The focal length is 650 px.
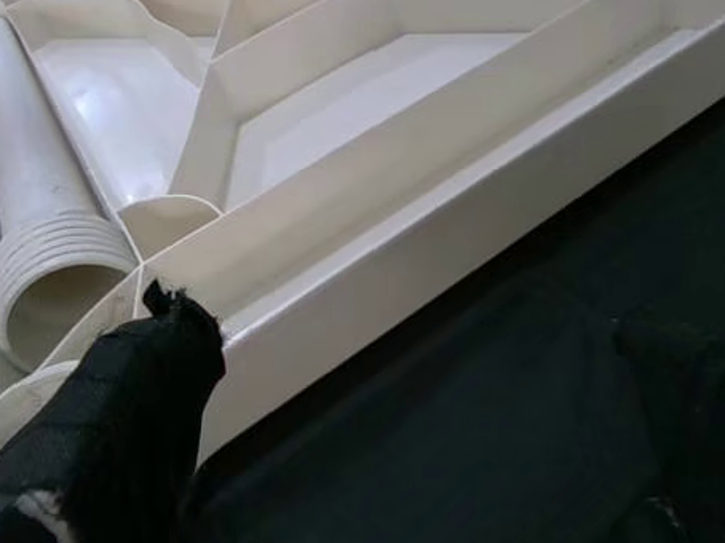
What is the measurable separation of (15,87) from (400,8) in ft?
0.697

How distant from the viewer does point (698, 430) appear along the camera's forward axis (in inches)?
3.14

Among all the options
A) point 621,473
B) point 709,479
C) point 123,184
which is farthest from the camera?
point 123,184

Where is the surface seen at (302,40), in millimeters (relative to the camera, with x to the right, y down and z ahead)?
(-29, -110, 311)

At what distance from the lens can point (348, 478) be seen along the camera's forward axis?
17.1 centimetres

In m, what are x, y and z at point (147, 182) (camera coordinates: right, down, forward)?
(-0.093, -0.039, 0.287)

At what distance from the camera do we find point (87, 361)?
80mm

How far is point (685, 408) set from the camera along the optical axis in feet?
0.270

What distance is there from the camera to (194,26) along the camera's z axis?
0.387m

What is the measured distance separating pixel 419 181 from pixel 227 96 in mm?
124

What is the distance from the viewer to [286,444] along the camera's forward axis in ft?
0.606

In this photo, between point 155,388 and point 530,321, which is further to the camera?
point 530,321

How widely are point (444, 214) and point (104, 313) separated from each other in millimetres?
100

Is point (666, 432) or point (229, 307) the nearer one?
point (666, 432)

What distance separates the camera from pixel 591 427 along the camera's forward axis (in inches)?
6.41

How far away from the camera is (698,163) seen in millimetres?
211

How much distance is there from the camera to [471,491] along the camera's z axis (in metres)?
0.160

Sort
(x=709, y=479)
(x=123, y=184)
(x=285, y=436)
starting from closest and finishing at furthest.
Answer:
1. (x=709, y=479)
2. (x=285, y=436)
3. (x=123, y=184)

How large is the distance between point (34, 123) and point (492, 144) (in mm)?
220

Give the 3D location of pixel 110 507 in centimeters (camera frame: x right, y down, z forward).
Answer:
(-2.5, 2.4, 6.8)

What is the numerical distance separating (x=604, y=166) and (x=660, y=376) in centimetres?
14.0

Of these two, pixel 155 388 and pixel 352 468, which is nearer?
pixel 155 388

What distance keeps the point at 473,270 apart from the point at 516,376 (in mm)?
40
